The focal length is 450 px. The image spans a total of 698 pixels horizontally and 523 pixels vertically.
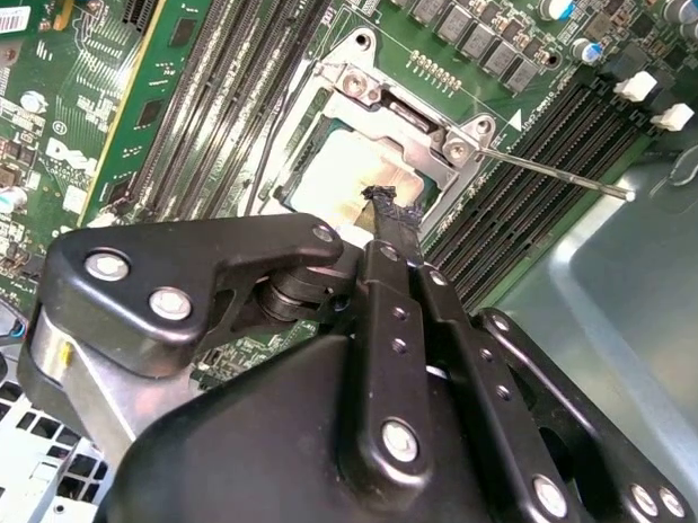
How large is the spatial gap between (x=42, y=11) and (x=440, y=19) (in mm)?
124

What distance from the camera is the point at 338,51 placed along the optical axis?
156 millimetres

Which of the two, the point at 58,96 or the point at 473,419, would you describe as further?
the point at 58,96

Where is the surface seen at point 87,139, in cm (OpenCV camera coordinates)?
(-10.2, -4.8, 17.3)

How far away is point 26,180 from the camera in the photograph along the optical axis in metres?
0.18

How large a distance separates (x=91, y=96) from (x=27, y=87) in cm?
2.3

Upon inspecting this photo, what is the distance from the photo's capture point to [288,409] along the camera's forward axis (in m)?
0.07

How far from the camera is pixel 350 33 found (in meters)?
0.15

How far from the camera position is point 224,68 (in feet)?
0.51

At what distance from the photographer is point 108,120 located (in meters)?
0.17

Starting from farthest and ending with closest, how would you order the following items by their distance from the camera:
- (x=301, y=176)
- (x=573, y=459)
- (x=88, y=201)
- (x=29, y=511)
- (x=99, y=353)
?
(x=29, y=511) > (x=301, y=176) > (x=88, y=201) > (x=573, y=459) > (x=99, y=353)

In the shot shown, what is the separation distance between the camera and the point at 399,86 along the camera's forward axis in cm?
16.4

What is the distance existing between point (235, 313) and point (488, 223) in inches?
5.12

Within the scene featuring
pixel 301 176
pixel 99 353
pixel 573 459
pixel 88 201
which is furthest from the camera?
pixel 301 176

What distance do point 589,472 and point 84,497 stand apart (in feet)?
0.81

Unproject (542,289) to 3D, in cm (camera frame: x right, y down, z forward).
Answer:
(8.6, 1.2, 19.8)

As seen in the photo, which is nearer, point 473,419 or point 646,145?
point 473,419

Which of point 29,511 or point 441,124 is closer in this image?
point 441,124

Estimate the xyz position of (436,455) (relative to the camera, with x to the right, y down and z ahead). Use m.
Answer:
(0.014, 0.032, 0.073)

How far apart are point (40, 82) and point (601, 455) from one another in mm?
207

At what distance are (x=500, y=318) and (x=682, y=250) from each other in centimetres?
7.9

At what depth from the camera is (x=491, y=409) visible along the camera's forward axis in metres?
0.08

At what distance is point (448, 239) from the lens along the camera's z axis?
19.7 cm
